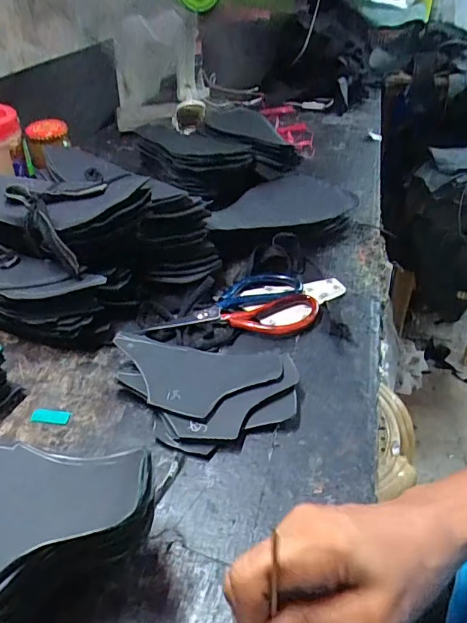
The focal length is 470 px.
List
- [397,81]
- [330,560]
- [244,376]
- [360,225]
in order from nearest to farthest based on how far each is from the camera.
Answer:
[330,560] → [244,376] → [360,225] → [397,81]

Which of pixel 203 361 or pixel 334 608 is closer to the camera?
pixel 334 608

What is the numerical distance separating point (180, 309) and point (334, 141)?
2.157 feet

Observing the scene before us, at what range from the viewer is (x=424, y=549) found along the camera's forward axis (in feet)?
0.763

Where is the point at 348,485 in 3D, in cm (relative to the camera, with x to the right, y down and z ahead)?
(8.2, 12.4, 33.5)

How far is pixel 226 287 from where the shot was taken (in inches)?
21.86

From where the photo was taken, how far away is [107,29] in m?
1.058

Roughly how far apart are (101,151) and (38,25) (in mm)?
239

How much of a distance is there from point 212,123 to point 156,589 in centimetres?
70.5

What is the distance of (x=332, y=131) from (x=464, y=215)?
0.429 m

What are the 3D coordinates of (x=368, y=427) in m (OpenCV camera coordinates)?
(0.109, 0.093, 0.379)

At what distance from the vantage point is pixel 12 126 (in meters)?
0.646

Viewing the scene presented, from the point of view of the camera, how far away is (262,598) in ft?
0.689

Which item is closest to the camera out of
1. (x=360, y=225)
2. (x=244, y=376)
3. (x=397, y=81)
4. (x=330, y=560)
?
(x=330, y=560)

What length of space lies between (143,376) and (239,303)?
14.9 centimetres

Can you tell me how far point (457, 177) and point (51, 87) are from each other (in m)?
0.974

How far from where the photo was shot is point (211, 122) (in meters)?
0.804

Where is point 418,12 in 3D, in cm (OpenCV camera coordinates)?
(58.2, -94.4, 148.1)

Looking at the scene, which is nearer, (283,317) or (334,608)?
(334,608)

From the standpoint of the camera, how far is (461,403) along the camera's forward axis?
4.634 ft

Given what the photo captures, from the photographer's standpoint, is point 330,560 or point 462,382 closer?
point 330,560

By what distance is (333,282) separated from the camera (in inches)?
21.58

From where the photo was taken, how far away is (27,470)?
26.6 cm
